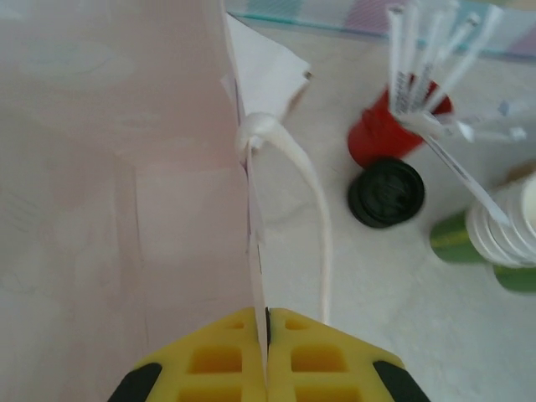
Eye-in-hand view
[INFO] measured distance the black lid at (386,194) to the paper bag at (123,190) (cm): 33.4
[INFO] the black lid at (386,194) width (real) (cm): 9.9
[INFO] measured depth of the paper bag at (123,190) (cm): 35.4
[INFO] the black lid at (386,194) distance to camera (cm): 45.0
